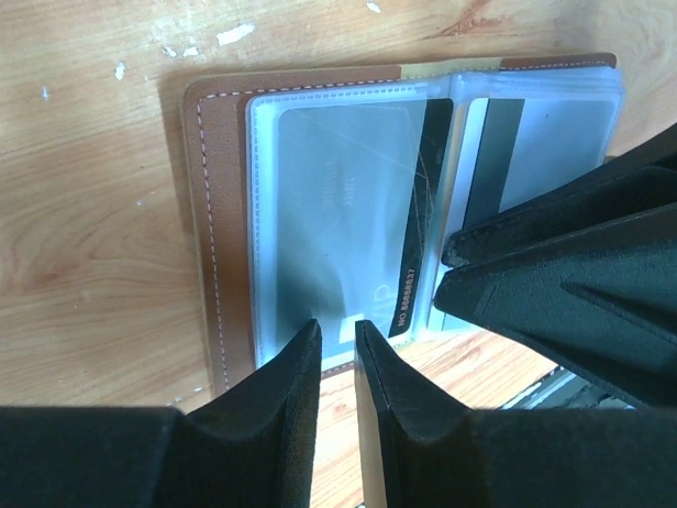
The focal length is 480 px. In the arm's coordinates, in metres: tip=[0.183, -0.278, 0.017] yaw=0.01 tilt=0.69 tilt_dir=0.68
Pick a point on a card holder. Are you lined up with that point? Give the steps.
Card holder: at (220, 101)
Spot straight below the gripper: (329, 323)
Error right in the image ~ -0.029 m
Error up in the image ~ 0.069 m
Image right, in the arm's axes = (cos(yaw), sin(yaw)) = (cos(0.01), sin(0.01)) = (1.000, 0.010)
Image up, in the arm's axes = (-sin(yaw), cos(yaw)) = (-0.010, 1.000)
Move = error right * image right + error up * image up = -0.029 * (1.000, 0.010) + 0.069 * (-0.010, 1.000) = (-0.030, 0.069) m
New position = tip + move = (0.183, -0.278) + (-0.030, 0.069) = (0.153, -0.209) m
Length of the move = sqrt((-0.030)**2 + 0.069**2) = 0.075 m
Lined up (within 0.02 m)? 0.075 >= 0.02, so no
